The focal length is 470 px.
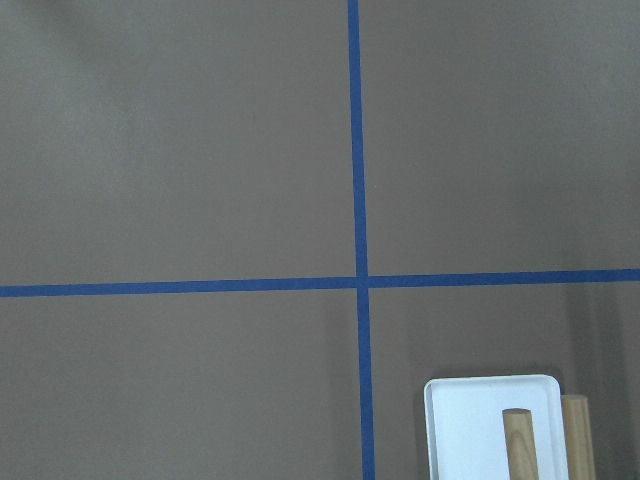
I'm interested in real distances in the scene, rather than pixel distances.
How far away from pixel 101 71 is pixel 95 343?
0.847 ft

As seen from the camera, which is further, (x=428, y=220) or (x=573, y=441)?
(x=428, y=220)

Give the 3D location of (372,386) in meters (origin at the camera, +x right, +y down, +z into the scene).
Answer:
(0.043, 0.119, 0.387)

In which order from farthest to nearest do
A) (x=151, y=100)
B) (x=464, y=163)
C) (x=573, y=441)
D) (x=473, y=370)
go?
(x=151, y=100), (x=464, y=163), (x=473, y=370), (x=573, y=441)

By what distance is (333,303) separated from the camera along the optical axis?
0.40 m

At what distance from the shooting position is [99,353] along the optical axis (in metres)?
0.41

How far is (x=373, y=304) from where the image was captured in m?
0.40

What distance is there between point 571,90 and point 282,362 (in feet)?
1.13

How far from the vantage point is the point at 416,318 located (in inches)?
15.41

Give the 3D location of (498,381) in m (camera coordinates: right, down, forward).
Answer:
(0.145, 0.113, 0.378)

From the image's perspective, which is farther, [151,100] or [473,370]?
[151,100]

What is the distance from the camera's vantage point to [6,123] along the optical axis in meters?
0.45

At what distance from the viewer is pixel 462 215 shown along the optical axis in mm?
400

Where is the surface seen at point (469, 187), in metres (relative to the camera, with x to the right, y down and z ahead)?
(0.129, -0.048, 0.403)

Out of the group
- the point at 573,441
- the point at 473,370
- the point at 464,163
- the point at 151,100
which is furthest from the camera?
the point at 151,100

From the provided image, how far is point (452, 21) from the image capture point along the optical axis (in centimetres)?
42.6

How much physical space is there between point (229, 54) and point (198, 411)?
32.5 centimetres

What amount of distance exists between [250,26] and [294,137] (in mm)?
120

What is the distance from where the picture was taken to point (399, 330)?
0.39 m

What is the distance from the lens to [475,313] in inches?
15.27

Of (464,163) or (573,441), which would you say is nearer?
(573,441)

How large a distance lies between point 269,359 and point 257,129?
8.12 inches

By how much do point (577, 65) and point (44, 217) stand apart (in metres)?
0.50
